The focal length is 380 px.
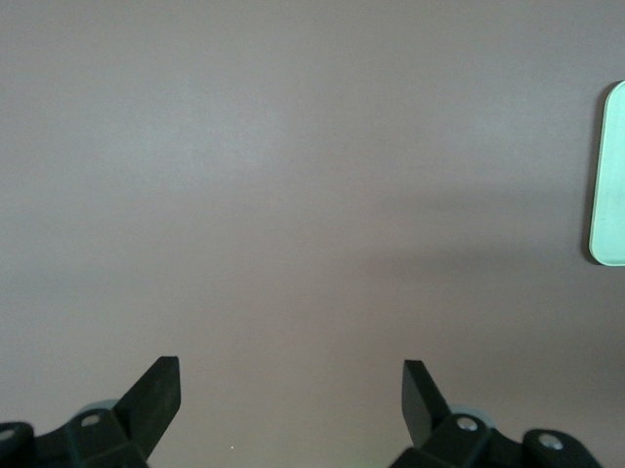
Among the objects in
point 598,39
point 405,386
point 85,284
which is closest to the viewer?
point 405,386

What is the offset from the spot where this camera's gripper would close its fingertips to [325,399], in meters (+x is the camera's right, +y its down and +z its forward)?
(0.027, 0.206, 0.463)

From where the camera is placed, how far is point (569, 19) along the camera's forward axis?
514mm

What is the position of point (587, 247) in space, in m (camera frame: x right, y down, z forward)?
(0.412, 0.014, 0.569)

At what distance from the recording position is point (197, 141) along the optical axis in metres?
0.560

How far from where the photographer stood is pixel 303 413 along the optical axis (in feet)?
2.080

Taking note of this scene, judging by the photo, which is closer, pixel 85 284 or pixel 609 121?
pixel 609 121

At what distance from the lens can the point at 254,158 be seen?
561 mm

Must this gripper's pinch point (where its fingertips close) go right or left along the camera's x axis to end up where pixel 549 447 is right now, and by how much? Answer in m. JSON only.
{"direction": "right", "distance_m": 0.070}

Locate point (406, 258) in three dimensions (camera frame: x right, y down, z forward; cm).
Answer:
(14.0, 3.2, 58.1)

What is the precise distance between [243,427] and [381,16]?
679 millimetres

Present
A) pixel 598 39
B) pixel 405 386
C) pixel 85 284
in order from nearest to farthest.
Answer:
pixel 405 386, pixel 598 39, pixel 85 284

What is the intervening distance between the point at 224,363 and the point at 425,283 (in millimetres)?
350

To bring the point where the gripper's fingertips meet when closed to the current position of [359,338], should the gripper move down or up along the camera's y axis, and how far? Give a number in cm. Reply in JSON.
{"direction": "down", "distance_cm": 9.9}

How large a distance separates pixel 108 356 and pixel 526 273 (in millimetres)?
688

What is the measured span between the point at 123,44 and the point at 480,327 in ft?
2.246

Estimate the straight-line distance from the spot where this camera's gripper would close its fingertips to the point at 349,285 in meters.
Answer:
0.431

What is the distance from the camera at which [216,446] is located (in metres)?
0.651

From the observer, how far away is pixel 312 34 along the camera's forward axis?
52.8cm

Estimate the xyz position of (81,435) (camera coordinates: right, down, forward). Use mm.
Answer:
(-62, 52, 99)

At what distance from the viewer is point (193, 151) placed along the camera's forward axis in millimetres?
562

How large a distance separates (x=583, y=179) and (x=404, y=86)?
298mm

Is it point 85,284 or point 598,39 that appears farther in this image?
point 85,284

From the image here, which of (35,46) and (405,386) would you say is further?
(35,46)

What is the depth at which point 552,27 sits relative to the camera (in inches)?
20.34

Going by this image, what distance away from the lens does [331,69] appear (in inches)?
21.08

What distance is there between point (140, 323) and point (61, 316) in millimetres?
133
